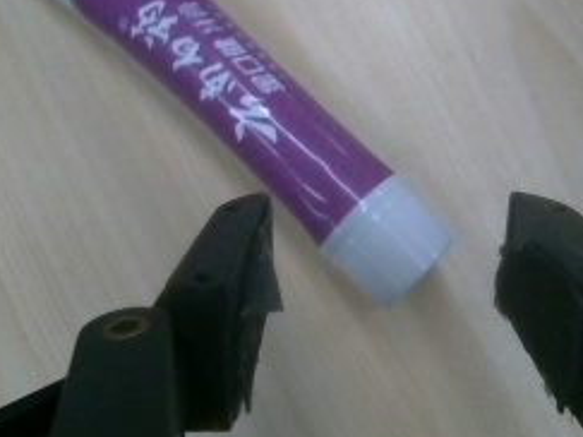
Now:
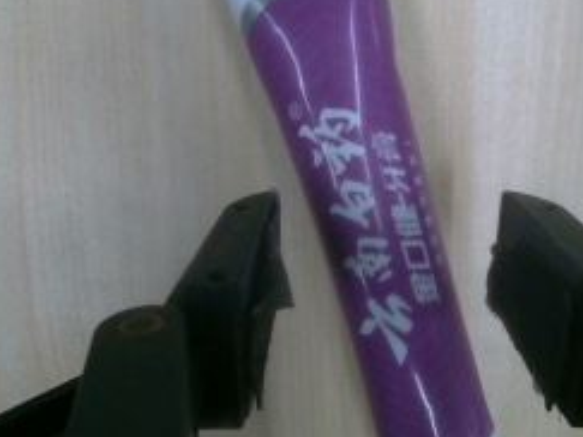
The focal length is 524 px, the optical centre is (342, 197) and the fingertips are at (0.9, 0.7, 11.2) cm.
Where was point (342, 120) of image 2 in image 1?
[154, 8]
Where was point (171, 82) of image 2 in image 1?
[60, 93]
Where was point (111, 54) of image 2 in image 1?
[10, 97]
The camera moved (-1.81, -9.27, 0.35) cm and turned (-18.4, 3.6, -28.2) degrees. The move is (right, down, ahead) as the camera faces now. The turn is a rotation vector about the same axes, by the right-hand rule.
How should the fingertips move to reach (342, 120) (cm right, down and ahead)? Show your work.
In image 1: (154, 8)
Lens distortion: small
Without the rotation = (154, 8) rotated by (18.4, -3.6, 28.2) degrees = (258, -317)
Parallax in y = -317 - 120 = -437 px
Pixels from centre = -317 - 197 = -514 px
Depth = (focal length * move down - pixels from centre * move ahead) / parallax = (524 * (-9.27) - (-514) * 0.35) / (-437) = (-4857.48 - (-179.9)) / (-437) = -4677.58 / (-437) = 10.7 cm
Right of the camera = (x - centre x) * depth / focal length = (342 - 342) * 10.7 / 524 = 0.0 cm
Down from the camera = (y - centre y) * depth / focal length = (120 - 197) * 10.7 / 524 = -1.6 cm
Offset = (right, down, depth) - fingertips = (0.0, -1.6, 10.7) - (0.9, 0.7, 11.2) = (-0.9, -2.3, -0.5) cm
Would the fingertips close on that exact spot? no
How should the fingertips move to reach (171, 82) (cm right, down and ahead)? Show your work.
In image 1: (60, 93)
Lens distortion: small
Without the rotation = (60, 93) rotated by (18.4, -3.6, 28.2) degrees = (110, -269)
Parallax in y = -269 - 82 = -351 px
Pixels from centre = -269 - 197 = -466 px
Depth = (focal length * move down - pixels from centre * move ahead) / parallax = (524 * (-9.27) - (-466) * 0.35) / (-351) = (-4857.48 - (-163.1)) / (-351) = -4694.38 / (-351) = 13.4 cm
Right of the camera = (x - centre x) * depth / focal length = (171 - 342) * 13.4 / 524 = -4.4 cm
Down from the camera = (y - centre y) * depth / focal length = (82 - 197) * 13.4 / 524 = -2.9 cm
Offset = (right, down, depth) - fingertips = (-4.4, -2.9, 13.4) - (0.9, 0.7, 11.2) = (-5.3, -3.6, 2.2) cm
Would the fingertips close on that exact spot? no
